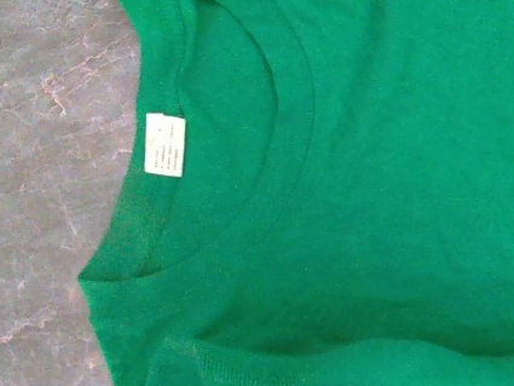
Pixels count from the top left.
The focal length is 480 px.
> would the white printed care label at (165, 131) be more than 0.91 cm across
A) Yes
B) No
A)
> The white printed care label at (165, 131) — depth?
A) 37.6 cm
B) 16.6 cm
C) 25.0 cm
C)
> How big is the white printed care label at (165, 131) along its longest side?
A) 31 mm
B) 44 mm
A)
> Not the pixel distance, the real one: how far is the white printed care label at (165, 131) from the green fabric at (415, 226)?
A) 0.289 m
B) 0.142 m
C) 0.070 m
B)
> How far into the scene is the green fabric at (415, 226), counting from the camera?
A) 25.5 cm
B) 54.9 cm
A)
